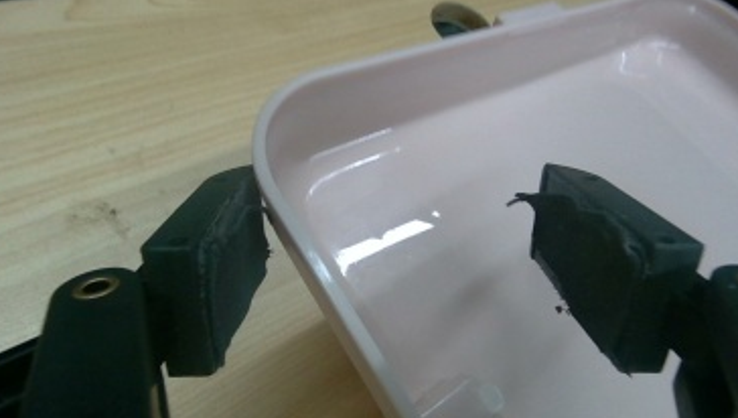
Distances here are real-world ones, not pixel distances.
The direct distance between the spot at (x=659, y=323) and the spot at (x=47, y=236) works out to 0.203 m.
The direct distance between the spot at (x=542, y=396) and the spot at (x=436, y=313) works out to 0.036 m.
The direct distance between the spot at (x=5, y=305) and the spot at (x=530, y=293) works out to 0.184 m.
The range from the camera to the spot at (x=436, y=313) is 0.128 m.
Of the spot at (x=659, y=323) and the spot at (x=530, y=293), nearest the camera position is the spot at (x=659, y=323).
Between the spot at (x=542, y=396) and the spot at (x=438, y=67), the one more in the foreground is the spot at (x=542, y=396).
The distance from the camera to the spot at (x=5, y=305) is 0.159 m.
